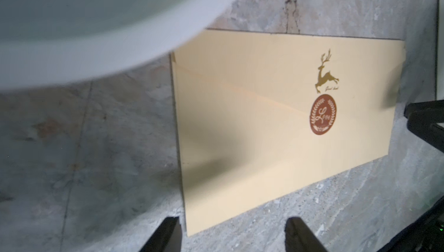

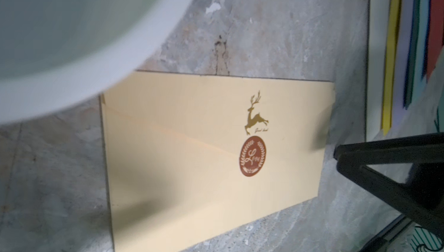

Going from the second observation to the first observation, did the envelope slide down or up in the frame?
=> Up.
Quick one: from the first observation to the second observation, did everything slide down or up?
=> Down.
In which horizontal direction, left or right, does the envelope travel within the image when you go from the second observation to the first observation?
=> Right.
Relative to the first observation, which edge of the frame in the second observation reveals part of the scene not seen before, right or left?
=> Right.
